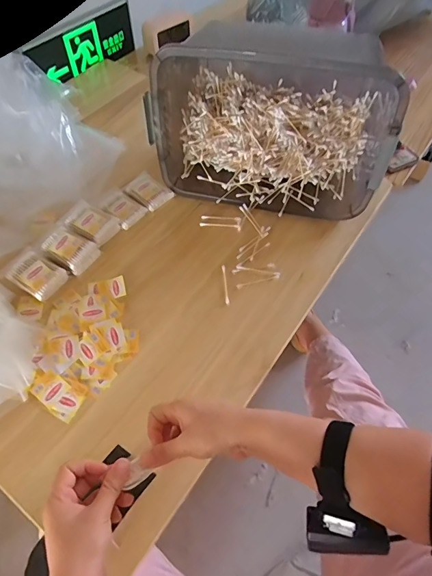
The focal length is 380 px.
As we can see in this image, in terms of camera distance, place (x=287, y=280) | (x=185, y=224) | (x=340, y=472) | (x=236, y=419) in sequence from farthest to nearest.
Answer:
(x=185, y=224) → (x=287, y=280) → (x=236, y=419) → (x=340, y=472)

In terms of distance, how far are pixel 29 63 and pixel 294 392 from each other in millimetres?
977

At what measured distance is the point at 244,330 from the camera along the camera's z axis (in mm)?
583

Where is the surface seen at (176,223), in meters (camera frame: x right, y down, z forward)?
(-0.073, -0.118, 0.699)

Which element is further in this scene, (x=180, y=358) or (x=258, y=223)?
(x=258, y=223)

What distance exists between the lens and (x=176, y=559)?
0.859m

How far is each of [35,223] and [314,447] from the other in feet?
1.911

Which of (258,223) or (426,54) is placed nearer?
(258,223)

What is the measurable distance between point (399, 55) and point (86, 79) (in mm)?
936

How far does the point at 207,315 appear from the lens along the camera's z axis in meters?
0.589

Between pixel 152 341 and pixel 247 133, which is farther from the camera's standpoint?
pixel 247 133

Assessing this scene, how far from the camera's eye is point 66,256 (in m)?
0.615

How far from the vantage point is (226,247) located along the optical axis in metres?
0.663

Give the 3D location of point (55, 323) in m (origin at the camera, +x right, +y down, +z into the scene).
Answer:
(-0.242, 0.053, 0.578)

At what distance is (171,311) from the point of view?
0.589 metres

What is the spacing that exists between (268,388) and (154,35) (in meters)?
1.024

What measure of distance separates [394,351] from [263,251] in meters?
0.708

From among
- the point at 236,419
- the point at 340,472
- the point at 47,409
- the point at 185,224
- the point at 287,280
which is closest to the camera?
the point at 340,472

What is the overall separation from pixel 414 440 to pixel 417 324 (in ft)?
3.758

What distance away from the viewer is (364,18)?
43.30 inches

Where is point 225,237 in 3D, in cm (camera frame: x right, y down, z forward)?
(1.6, -9.0, 67.7)

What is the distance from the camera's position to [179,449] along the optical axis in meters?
0.394

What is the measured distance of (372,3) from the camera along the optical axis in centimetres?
104.1
